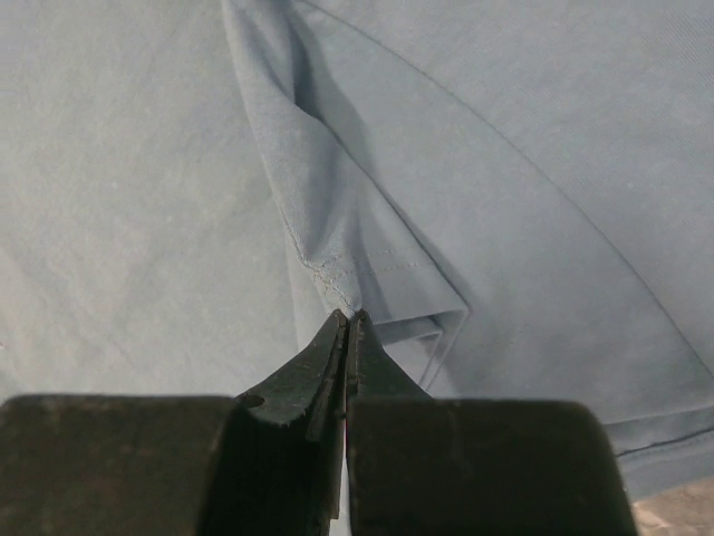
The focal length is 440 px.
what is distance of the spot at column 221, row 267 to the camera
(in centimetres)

20.4 cm

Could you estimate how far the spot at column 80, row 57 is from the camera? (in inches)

7.4 in

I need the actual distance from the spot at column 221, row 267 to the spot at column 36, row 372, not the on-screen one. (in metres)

0.165 m

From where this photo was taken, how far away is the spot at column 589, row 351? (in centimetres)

16.8 cm

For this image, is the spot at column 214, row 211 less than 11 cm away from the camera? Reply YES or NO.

NO

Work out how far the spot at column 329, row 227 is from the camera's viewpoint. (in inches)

6.4 in

